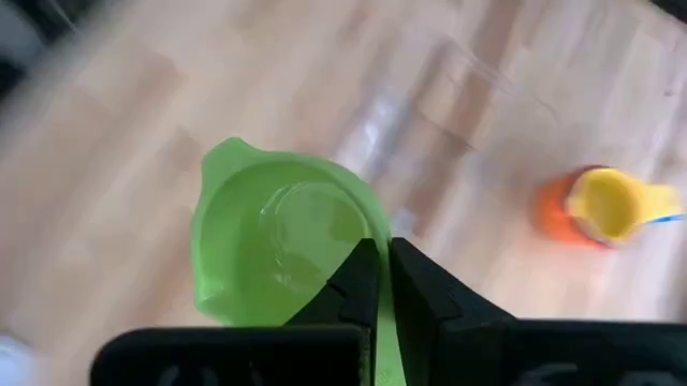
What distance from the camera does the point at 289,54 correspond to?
1.249 feet

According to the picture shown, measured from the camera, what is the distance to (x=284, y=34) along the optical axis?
0.38 metres

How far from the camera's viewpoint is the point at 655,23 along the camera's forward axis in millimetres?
471

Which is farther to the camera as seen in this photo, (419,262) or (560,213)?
(560,213)

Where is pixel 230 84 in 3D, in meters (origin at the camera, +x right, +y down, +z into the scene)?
(-0.126, -0.115, 0.365)

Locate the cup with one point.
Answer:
(281,249)

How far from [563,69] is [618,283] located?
0.27 metres

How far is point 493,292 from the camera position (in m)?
0.37

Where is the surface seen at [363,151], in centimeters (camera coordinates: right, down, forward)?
(1.4, -4.5, 37.5)

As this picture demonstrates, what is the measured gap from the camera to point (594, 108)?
0.43 meters

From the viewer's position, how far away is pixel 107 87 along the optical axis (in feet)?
1.13

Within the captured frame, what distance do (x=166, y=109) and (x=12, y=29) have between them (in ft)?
0.54

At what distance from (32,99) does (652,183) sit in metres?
0.69

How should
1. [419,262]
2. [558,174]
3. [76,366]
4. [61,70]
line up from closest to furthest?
[419,262], [76,366], [61,70], [558,174]

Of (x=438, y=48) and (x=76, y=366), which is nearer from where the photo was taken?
(x=76, y=366)

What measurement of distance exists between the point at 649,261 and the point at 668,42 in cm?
30.1

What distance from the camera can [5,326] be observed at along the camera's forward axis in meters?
0.30

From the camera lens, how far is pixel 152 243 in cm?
32.7
